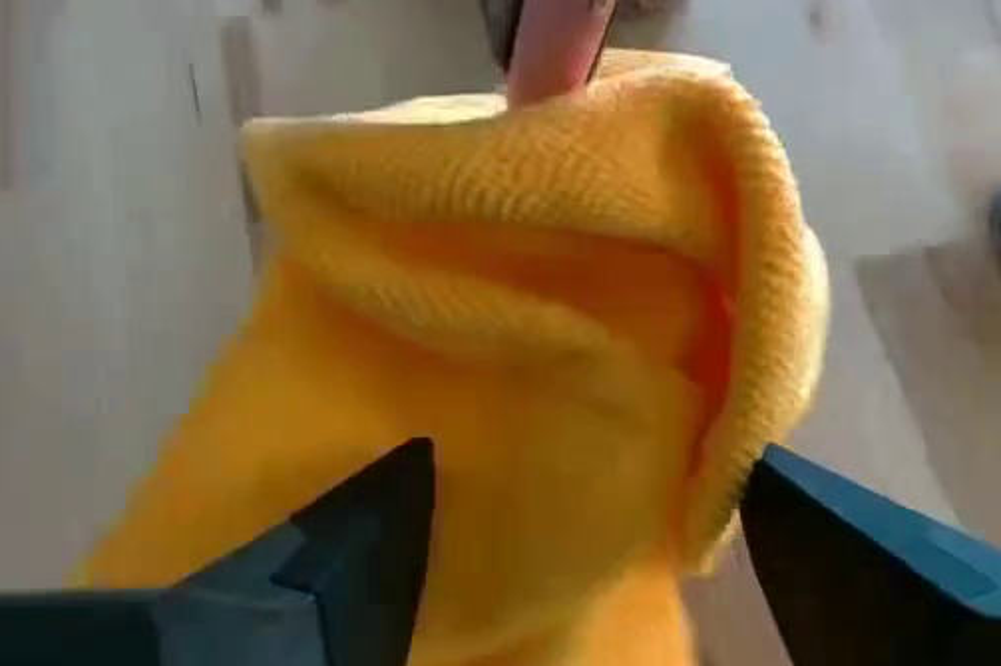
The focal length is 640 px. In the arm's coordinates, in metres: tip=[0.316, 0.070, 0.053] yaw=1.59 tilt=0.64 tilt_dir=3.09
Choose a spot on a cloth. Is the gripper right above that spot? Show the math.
Cloth: pixel (522, 378)
Going straight down, the gripper lands at: (602, 467)
Gap right in the image ≈ -0.014 m
Gap up in the image ≈ 0.014 m
Image right, in the arm's axes = (cos(yaw), sin(yaw)) = (cos(1.59), sin(1.59)) = (-0.019, 1.000)
Image up, in the arm's axes = (-sin(yaw), cos(yaw)) = (-1.000, -0.019)
Move = gap right × image right + gap up × image up = -0.014 × (-0.019, 1.000) + 0.014 × (-1.000, -0.019) = (-0.014, -0.014) m
New position = tip + move = (0.316, 0.070) + (-0.014, -0.014) = (0.302, 0.056) m
Length of the move = √((-0.014)² + (-0.014)²) = 0.01980 m
Lined up (within 0.02 m)? 0.01980 < 0.02, so yes
